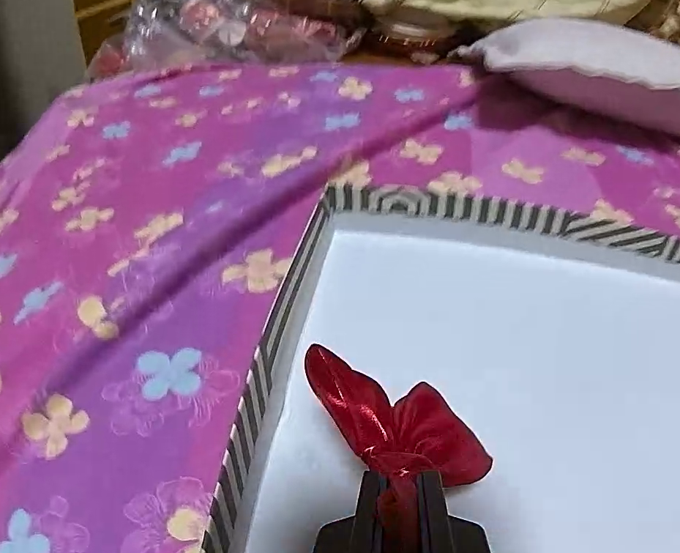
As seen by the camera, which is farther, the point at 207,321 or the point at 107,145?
the point at 107,145

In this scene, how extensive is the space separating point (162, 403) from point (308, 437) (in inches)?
3.13

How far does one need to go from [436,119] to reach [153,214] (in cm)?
27.5

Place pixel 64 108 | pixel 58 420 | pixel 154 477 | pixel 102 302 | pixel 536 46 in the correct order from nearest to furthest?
pixel 154 477 < pixel 58 420 < pixel 102 302 < pixel 536 46 < pixel 64 108

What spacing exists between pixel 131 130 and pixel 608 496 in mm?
544

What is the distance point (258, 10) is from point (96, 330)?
2.227 ft

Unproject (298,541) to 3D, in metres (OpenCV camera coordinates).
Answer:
(-0.019, 0.103, 0.155)

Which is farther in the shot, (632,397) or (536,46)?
(536,46)

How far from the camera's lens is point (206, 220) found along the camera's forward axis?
0.933ft

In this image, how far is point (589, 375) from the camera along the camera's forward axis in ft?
0.663

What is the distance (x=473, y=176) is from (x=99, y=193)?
32.9 centimetres

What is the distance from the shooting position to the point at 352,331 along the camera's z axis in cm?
23.1

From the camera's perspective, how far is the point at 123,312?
0.786 feet

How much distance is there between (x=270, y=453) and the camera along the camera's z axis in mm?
182

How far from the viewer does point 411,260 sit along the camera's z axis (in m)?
0.268

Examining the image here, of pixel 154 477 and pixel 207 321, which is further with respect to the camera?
pixel 207 321

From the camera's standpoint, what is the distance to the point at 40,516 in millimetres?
163

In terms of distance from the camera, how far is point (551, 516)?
152 mm

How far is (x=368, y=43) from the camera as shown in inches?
28.81

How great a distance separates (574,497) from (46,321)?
0.315 metres

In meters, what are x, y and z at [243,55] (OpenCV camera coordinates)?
(-0.171, -0.379, 0.689)

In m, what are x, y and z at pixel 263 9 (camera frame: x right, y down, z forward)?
(-0.148, -0.476, 0.688)

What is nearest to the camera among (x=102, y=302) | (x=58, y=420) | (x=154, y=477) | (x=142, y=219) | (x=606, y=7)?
(x=154, y=477)
